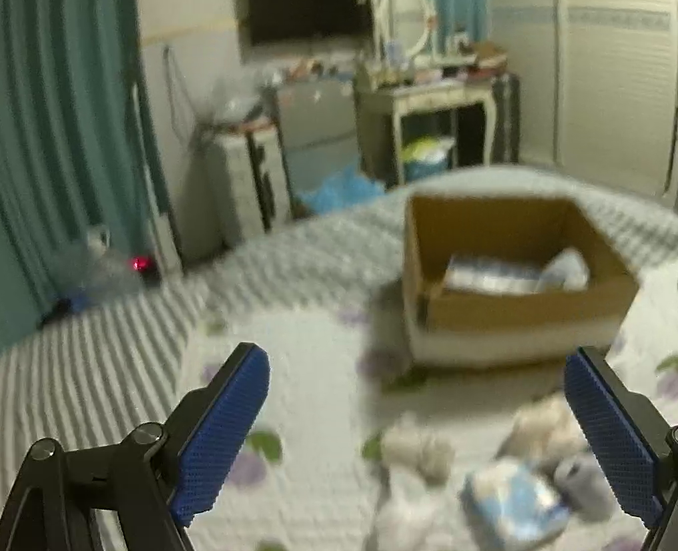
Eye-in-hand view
Identify whichever of the brown cardboard box seen at column 610, row 304 and the tissue pack seen at column 514, row 507 lies farther from the camera. Use a full sentence.
Answer:
Seen from the camera, of the brown cardboard box seen at column 610, row 304 and the tissue pack seen at column 514, row 507 the further one is the brown cardboard box.
Identify whichever of point column 304, row 295 and point column 450, row 305 lies farther from the camera. Use a full sentence.
Answer:
Seen from the camera, of point column 304, row 295 and point column 450, row 305 the further one is point column 304, row 295.
Identify whichever of point column 238, row 363 and point column 448, row 119 lies farther from the camera. Use a full sentence.
Answer:
Seen from the camera, of point column 238, row 363 and point column 448, row 119 the further one is point column 448, row 119.
Identify whichever of point column 208, row 268 and point column 99, row 91 lies farther from the camera. Use a full sentence.
Answer:
Seen from the camera, of point column 208, row 268 and point column 99, row 91 the further one is point column 99, row 91.
What depth would a depth sensor at the camera report for point column 69, row 265? Use a full sentence.
Answer:
From the look of it, point column 69, row 265 is 1559 mm from the camera.
Between the brown cardboard box seen at column 610, row 304 and point column 208, row 268, what's the distance? Use a full sentence.
Answer:
The distance from the brown cardboard box seen at column 610, row 304 to point column 208, row 268 is 499 mm.
